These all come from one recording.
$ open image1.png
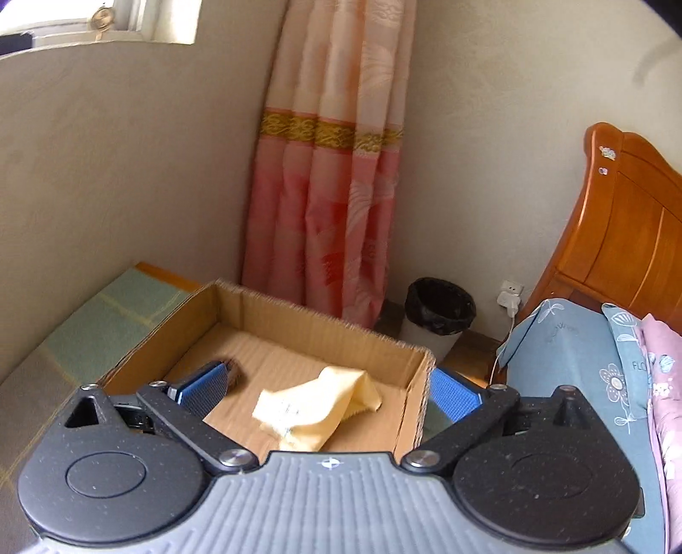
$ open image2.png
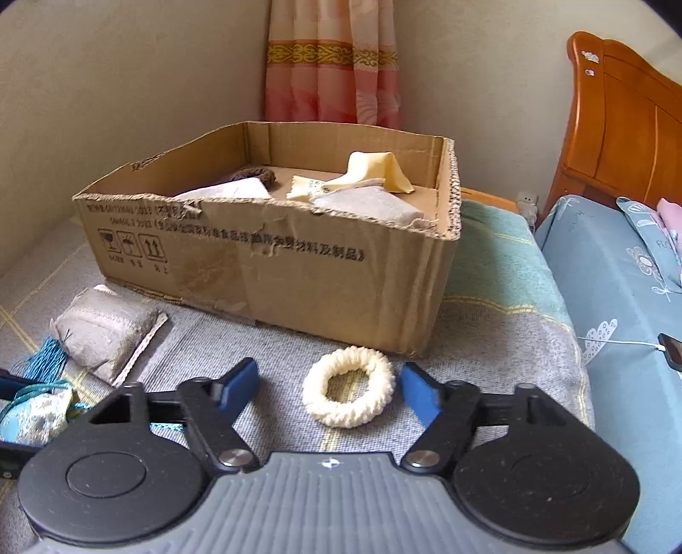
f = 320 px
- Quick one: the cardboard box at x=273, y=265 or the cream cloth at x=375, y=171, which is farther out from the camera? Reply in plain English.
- Between the cardboard box at x=273, y=265 and the cream cloth at x=375, y=171, the one that lies farther from the camera is the cream cloth.
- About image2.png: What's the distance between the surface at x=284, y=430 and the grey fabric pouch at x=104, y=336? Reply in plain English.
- In the real scene, the surface at x=284, y=430 and the grey fabric pouch at x=104, y=336 are separated by 12.2 centimeters, point to point.
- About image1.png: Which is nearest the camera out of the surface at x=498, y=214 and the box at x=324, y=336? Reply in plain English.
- Of the surface at x=498, y=214 and the box at x=324, y=336, the lower depth value goes to the box at x=324, y=336.
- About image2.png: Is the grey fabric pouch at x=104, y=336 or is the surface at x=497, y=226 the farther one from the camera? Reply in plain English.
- Checking the grey fabric pouch at x=104, y=336 against the surface at x=497, y=226, the farther from the camera turns out to be the surface at x=497, y=226.
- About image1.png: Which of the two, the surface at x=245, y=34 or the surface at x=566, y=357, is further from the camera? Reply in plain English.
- Of the surface at x=245, y=34 and the surface at x=566, y=357, the more remote from the camera is the surface at x=566, y=357.
